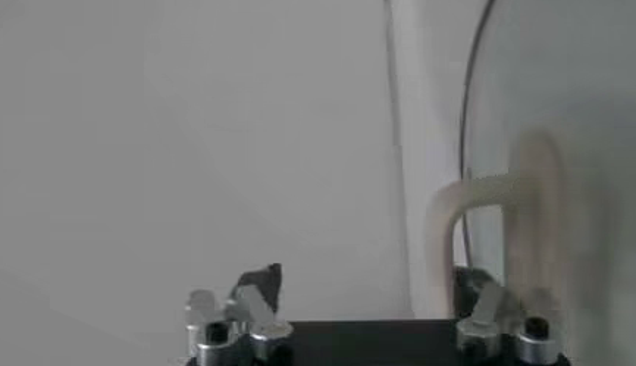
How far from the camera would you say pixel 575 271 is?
0.23 meters

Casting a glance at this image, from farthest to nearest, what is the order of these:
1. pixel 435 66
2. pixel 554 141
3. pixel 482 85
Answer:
pixel 435 66 > pixel 482 85 > pixel 554 141

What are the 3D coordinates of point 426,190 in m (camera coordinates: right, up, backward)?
(0.103, -0.007, -0.456)

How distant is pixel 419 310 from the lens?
554 mm

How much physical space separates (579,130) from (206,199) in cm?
42.1

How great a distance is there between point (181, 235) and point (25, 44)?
0.821 ft

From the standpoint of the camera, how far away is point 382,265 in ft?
1.93

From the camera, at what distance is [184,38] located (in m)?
0.49

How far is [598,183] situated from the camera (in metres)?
0.19

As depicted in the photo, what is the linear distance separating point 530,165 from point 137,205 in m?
0.43

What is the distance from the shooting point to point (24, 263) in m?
0.55

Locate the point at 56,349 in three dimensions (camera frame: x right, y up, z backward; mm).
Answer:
(-306, -194, -581)

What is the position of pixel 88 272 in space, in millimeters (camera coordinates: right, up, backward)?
(-259, -101, -558)

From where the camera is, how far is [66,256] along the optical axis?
0.55 m

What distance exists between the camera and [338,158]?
1.795ft

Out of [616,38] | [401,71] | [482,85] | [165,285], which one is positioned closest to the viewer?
[616,38]

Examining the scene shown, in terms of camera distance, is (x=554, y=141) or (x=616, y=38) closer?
(x=616, y=38)

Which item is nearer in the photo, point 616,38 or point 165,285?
point 616,38

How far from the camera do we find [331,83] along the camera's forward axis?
0.52m

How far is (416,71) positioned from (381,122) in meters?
0.11

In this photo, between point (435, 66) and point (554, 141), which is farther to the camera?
point (435, 66)

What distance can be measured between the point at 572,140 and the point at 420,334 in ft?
0.35

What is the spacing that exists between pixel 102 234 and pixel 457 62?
1.392ft
